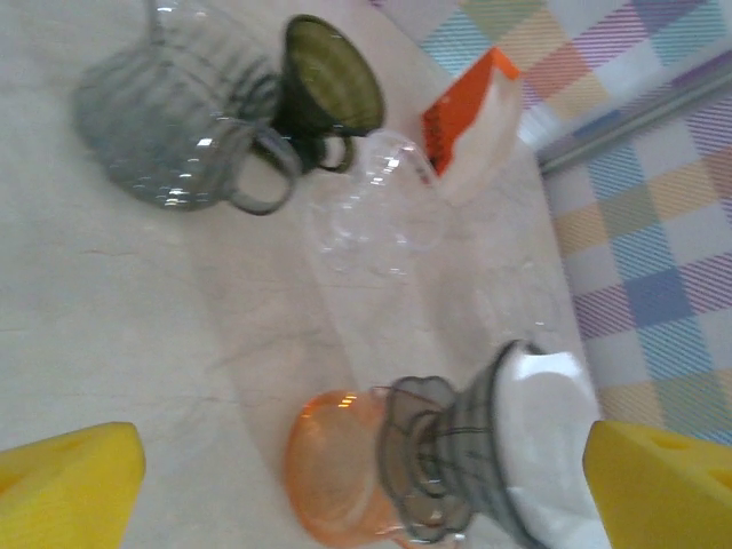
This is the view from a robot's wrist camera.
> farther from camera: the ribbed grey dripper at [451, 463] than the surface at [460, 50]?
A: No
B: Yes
A
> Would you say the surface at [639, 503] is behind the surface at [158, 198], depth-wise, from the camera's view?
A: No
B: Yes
A
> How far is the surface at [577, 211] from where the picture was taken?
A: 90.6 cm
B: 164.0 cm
A
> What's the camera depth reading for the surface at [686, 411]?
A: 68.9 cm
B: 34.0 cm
A
